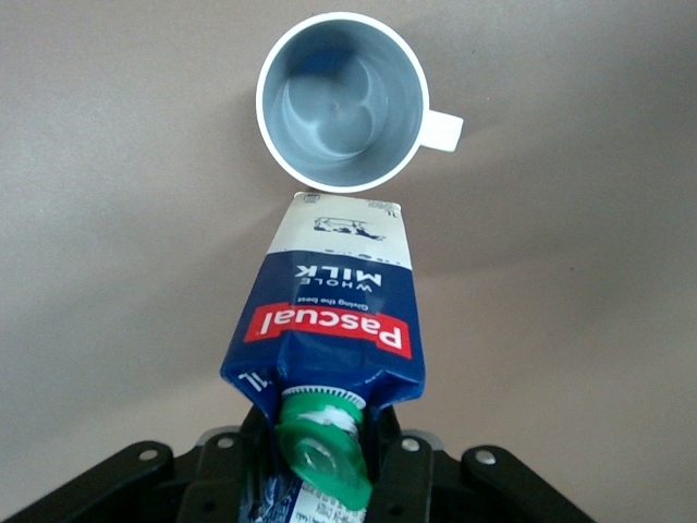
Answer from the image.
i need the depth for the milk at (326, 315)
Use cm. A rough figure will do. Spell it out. fifteen centimetres
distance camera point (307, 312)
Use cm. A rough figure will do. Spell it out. fifteen centimetres
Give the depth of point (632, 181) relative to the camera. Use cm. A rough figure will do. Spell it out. thirty-two centimetres
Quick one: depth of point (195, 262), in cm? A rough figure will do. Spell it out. thirty-two centimetres
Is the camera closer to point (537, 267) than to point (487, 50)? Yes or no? no
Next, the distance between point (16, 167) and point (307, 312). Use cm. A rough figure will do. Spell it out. twenty-seven centimetres
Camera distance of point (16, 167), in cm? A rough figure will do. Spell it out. twenty-nine centimetres
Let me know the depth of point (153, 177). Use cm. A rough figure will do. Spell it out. thirty centimetres
